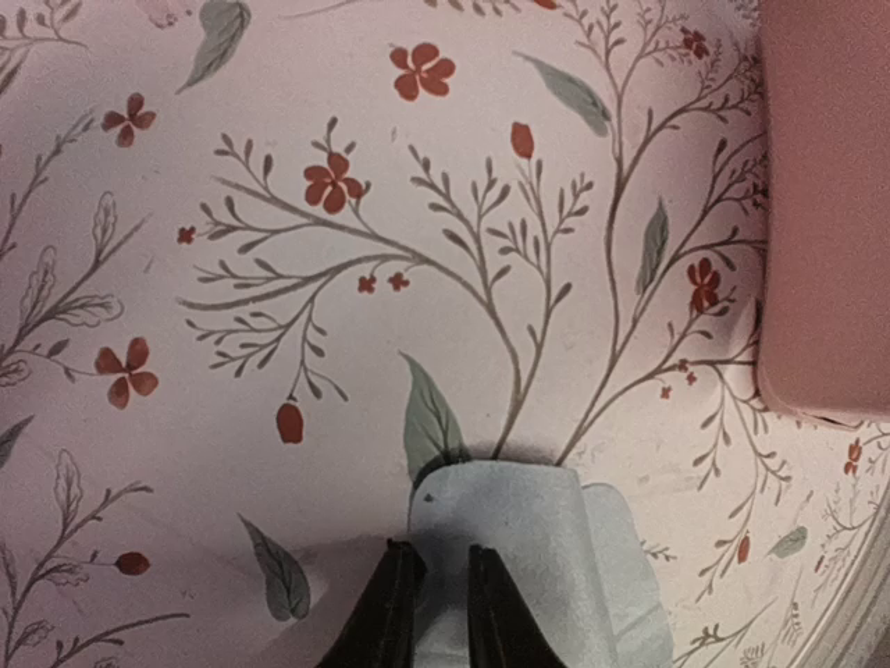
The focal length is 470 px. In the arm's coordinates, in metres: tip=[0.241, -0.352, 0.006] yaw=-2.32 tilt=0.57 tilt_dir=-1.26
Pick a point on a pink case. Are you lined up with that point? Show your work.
Pink case: at (823, 369)
Spot straight below the gripper: (442, 567)
Offset right in the image ≈ 0.082 m
Offset up in the image ≈ 0.041 m
Image right, in the arm's axes = (cos(yaw), sin(yaw)) = (cos(-2.32), sin(-2.32)) = (-0.681, -0.732)
Image up, in the arm's axes = (-sin(yaw), cos(yaw)) = (0.732, -0.681)
Move = offset right * image right + offset up * image up = 0.082 * (-0.681, -0.732) + 0.041 * (0.732, -0.681) = (-0.026, -0.088) m
Target = tip + move = (0.241, -0.352) + (-0.026, -0.088) = (0.215, -0.440) m
Length of the move = sqrt((-0.026)^2 + (-0.088)^2) = 0.092 m
Lined up (within 0.02 m)? 0.092 >= 0.02, so no
